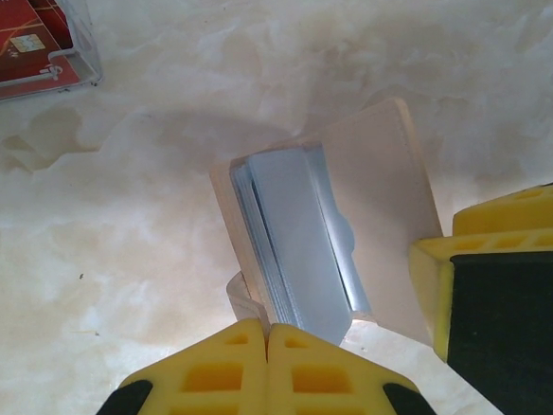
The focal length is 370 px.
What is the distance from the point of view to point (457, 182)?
0.22 metres

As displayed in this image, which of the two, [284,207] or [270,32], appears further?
[270,32]

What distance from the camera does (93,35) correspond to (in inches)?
7.15

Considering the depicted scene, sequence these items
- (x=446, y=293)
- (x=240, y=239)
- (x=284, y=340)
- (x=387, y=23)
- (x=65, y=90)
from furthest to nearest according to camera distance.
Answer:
(x=387, y=23)
(x=65, y=90)
(x=240, y=239)
(x=446, y=293)
(x=284, y=340)

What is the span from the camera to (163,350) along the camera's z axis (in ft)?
0.65

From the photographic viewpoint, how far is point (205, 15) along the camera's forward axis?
7.45 inches

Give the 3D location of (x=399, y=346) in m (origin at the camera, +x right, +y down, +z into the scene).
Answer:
(0.072, 0.081, 0.219)

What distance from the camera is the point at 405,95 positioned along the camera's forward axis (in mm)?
208

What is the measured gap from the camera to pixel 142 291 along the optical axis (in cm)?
19.5

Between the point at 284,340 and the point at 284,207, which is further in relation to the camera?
the point at 284,207

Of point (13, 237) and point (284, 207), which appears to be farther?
point (13, 237)

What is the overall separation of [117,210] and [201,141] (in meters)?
0.06

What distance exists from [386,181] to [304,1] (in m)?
0.12

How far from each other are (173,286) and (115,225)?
0.04m

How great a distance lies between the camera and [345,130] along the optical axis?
0.513ft

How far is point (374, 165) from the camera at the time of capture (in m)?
0.15

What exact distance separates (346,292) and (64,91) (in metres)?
0.17

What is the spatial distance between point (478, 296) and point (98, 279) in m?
0.17

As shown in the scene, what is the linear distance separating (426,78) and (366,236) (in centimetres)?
10.8

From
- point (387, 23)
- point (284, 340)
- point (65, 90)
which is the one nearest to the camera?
point (284, 340)

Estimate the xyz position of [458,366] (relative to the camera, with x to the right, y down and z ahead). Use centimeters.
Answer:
(5.5, 4.8, 11.3)

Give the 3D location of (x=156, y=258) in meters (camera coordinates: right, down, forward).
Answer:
(-0.063, 0.027, 0.195)

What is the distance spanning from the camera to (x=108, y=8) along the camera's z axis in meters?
0.18
